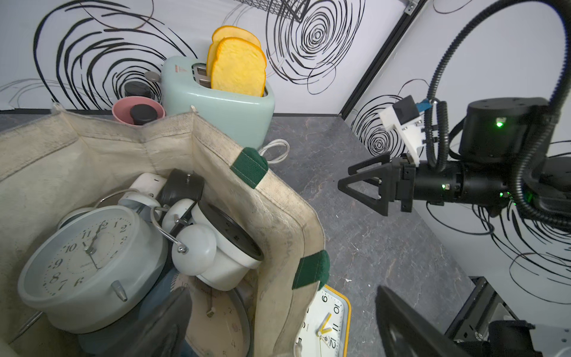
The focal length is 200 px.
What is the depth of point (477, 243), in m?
0.608
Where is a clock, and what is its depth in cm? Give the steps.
Pixel: (92, 270)
Endpoints: (56, 232), (132, 308)
Span in pixels = √((132 - 56)² + (308 - 232)²) = 107 px
Real span ≈ 11.4 cm
Depth = focal length × real span / span in pixels = 200 × 11.4 / 107 = 21.3 cm
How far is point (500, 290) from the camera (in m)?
0.580
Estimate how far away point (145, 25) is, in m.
0.414
